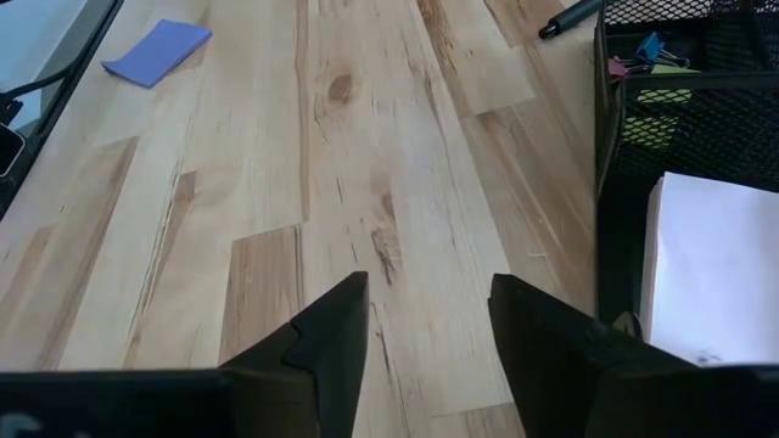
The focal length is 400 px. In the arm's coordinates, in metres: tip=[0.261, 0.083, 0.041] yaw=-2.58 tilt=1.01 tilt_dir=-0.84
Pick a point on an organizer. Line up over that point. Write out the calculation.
Organizer: pixel (688, 123)
Going straight down, the gripper lands at: (461, 350)
Error right in the picture ≈ 0.090 m
Error up in the picture ≈ 0.058 m
Picture right, in the arm's axes = (cos(yaw), sin(yaw)) = (cos(-2.58), sin(-2.58)) = (-0.846, -0.533)
Picture up, in the arm's axes = (-sin(yaw), cos(yaw)) = (0.533, -0.846)
Move = error right × picture right + error up × picture up = 0.090 × (-0.846, -0.533) + 0.058 × (0.533, -0.846) = (-0.045, -0.097) m
New position = tip + move = (0.261, 0.083) + (-0.045, -0.097) = (0.216, -0.014) m
Length of the move = √((-0.045)² + (-0.097)²) = 0.107 m
Lined up to begin with (within 0.02 m)? 0.107 ≥ 0.02, so no
